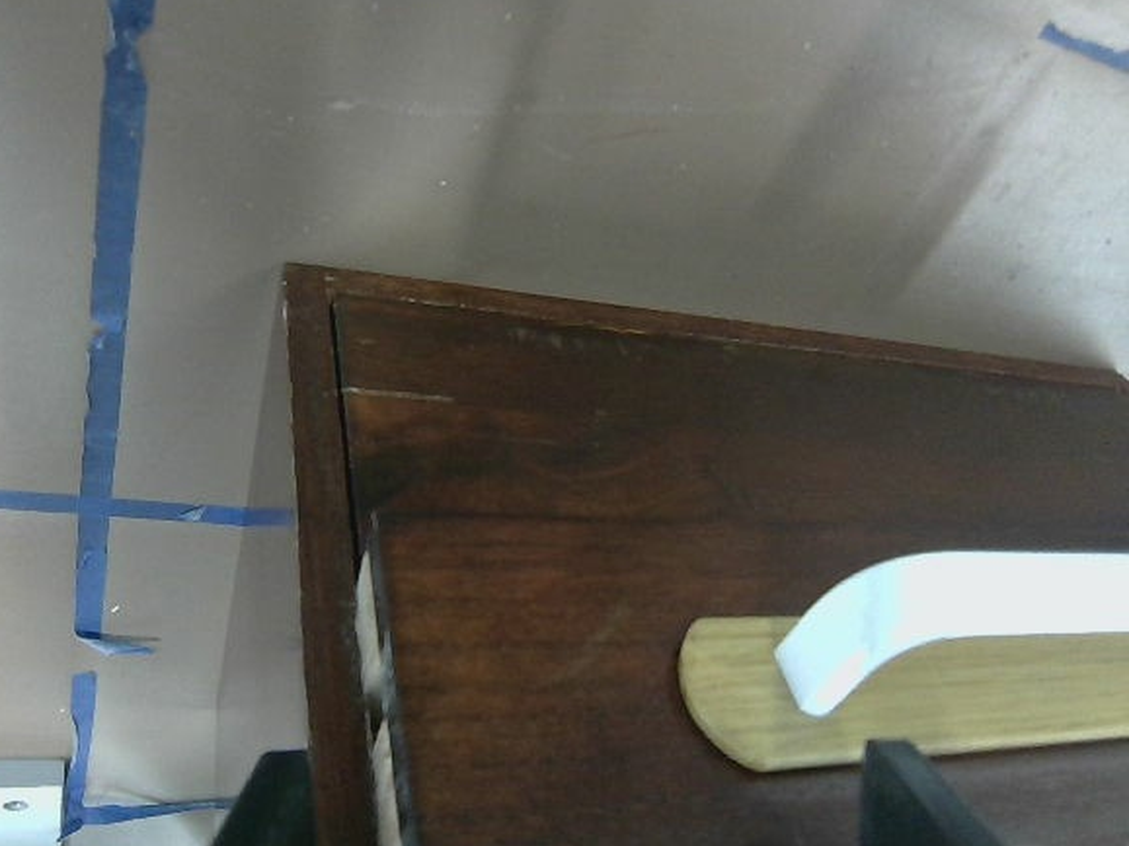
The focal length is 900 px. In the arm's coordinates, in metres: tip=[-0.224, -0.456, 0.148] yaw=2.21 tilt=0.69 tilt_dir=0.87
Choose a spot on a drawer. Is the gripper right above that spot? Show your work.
Drawer: at (661, 542)
Where the gripper would land: (580, 772)
Error right in the picture ≈ 0.032 m
Error up in the picture ≈ -0.007 m, after correcting for the viewing angle (in raw pixels, the point is above the landing spot)
Picture right, in the arm's axes = (cos(yaw), sin(yaw)) = (cos(2.21), sin(2.21)) = (-0.597, 0.803)
Picture up, in the arm's axes = (-sin(yaw), cos(yaw)) = (-0.803, -0.597)
Move = error right × picture right + error up × picture up = 0.032 × (-0.597, 0.803) + (-0.007) × (-0.803, -0.597) = (-0.013, 0.030) m
Target = tip + move = (-0.224, -0.456) + (-0.013, 0.030) = (-0.237, -0.426) m
Length of the move = √((-0.013)² + 0.030²) = 0.033 m
Lined up (within 0.02 m)? 0.033 ≥ 0.02, so no
